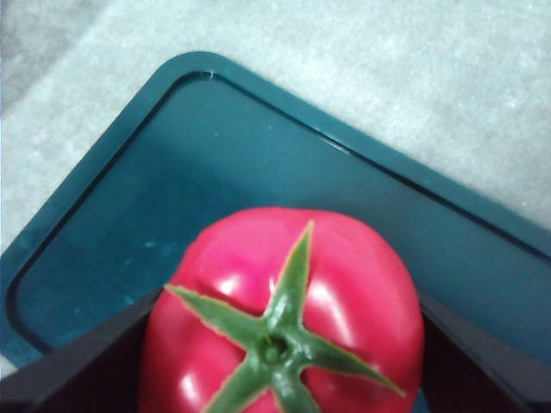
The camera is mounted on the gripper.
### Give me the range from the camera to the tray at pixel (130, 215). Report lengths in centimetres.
17.7 cm

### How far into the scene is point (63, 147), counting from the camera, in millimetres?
194 mm

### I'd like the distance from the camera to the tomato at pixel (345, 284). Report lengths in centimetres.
8.9 cm

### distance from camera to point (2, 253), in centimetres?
17.9 cm

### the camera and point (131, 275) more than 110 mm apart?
yes

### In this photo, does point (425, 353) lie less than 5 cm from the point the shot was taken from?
no

